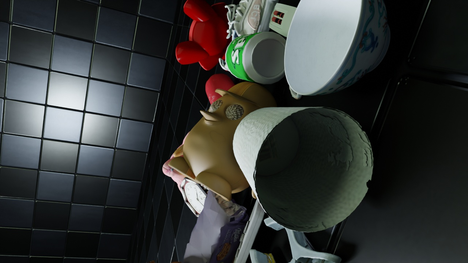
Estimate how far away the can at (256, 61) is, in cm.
61.8
